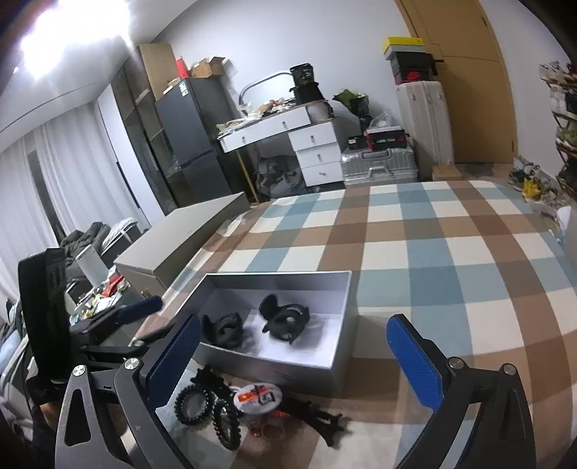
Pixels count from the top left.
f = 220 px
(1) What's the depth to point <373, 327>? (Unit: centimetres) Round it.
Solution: Depth: 21 centimetres.
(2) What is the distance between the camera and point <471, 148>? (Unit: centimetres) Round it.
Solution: Depth: 136 centimetres.
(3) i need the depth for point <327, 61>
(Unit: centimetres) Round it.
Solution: The depth is 136 centimetres.
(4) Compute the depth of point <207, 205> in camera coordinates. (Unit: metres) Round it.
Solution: The depth is 0.66 metres.
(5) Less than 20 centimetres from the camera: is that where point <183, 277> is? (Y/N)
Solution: N
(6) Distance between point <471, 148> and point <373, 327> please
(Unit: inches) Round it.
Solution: Approximately 83 inches.
